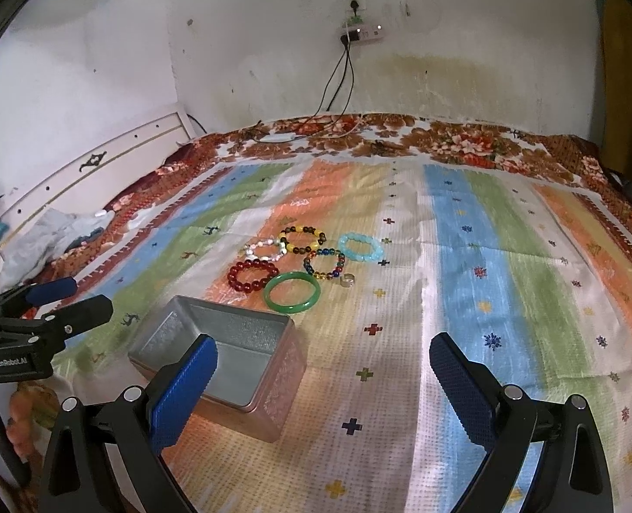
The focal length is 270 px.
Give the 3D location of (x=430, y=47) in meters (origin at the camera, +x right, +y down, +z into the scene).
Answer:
(0.432, -0.826, 0.733)

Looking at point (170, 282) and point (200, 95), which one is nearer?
point (170, 282)

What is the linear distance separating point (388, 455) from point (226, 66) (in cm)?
143.8

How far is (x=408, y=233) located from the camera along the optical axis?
1.362 feet

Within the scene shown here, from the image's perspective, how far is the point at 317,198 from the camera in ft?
1.848

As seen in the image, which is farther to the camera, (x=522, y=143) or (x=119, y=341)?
(x=522, y=143)

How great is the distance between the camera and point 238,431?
0.190 m

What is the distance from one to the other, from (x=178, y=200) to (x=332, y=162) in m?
0.462

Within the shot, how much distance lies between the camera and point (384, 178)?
61.7cm

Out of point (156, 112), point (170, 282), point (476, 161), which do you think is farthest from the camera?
point (156, 112)

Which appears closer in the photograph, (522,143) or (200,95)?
(522,143)

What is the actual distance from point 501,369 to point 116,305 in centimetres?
54.1

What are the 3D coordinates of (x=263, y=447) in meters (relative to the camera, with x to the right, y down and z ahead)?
(-0.047, 0.160, 0.180)

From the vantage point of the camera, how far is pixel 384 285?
0.332 m

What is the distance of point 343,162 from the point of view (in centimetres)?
74.6

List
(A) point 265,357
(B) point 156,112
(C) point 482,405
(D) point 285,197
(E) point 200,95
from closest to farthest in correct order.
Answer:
1. (C) point 482,405
2. (A) point 265,357
3. (D) point 285,197
4. (B) point 156,112
5. (E) point 200,95

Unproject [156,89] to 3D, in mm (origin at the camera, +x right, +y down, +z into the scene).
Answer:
(-820, -858, 984)

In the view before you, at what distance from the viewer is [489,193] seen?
524 mm

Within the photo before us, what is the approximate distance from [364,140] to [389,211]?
20.09 inches

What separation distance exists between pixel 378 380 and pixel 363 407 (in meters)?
0.031

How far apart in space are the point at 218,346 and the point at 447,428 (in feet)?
0.809

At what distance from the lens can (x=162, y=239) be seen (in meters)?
0.510

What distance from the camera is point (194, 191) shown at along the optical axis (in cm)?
73.2
